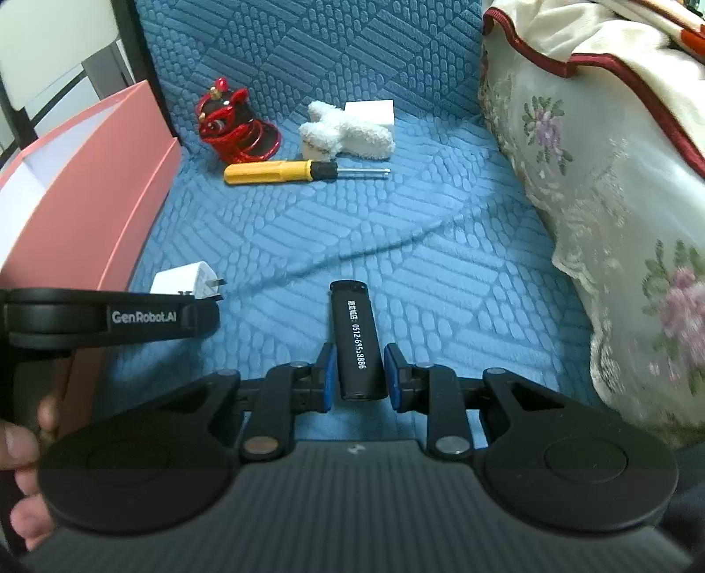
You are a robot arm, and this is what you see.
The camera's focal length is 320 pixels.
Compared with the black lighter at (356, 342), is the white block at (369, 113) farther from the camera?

yes

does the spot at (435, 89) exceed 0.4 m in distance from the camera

no

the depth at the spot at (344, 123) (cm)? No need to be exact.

Close to 29 cm.

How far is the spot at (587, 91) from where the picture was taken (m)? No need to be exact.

0.15 m from the camera.

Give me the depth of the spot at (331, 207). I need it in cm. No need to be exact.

I'd estimate 27 cm.

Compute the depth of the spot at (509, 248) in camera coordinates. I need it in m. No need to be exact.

About 0.23 m.

